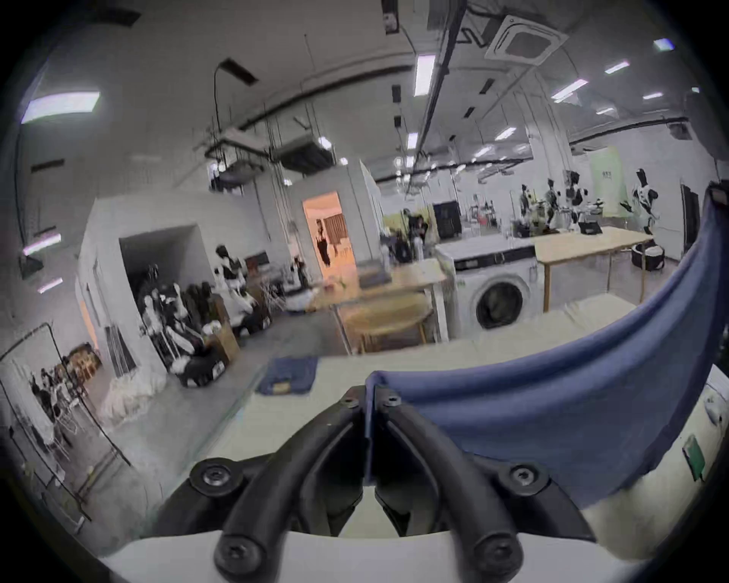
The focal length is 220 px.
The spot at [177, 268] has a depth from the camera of 383 centimeters.
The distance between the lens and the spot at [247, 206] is 498 centimeters.
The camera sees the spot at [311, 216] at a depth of 593 centimeters.
